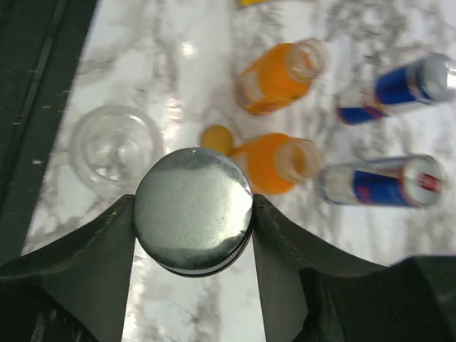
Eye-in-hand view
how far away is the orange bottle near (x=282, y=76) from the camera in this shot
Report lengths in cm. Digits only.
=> 31.7
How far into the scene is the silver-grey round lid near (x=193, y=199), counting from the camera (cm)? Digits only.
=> 13.3
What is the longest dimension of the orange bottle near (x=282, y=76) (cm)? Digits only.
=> 11.5
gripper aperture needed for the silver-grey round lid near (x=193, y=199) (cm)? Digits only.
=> 4.8
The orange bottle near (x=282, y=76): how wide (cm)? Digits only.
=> 5.7
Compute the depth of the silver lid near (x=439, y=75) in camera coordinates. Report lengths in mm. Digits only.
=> 322
